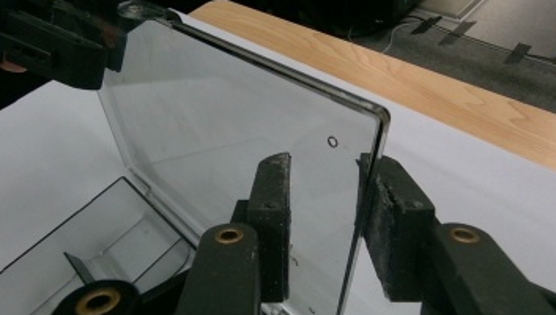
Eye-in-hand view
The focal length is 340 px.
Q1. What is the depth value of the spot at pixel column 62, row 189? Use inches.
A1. From the lens, the spot at pixel column 62, row 189 is about 12.5 inches away.

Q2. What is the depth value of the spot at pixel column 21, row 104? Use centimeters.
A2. From the lens, the spot at pixel column 21, row 104 is about 42.2 centimeters away.

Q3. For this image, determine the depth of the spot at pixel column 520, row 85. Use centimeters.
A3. In camera coordinates, the spot at pixel column 520, row 85 has a depth of 113.0 centimeters.

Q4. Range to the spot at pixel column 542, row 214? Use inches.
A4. The distance from the camera to the spot at pixel column 542, row 214 is 8.3 inches.

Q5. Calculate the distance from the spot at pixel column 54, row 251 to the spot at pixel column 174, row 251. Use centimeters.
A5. The segment joining the spot at pixel column 54, row 251 and the spot at pixel column 174, row 251 has a length of 7.5 centimeters.

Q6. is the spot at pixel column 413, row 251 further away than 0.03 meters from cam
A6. Yes

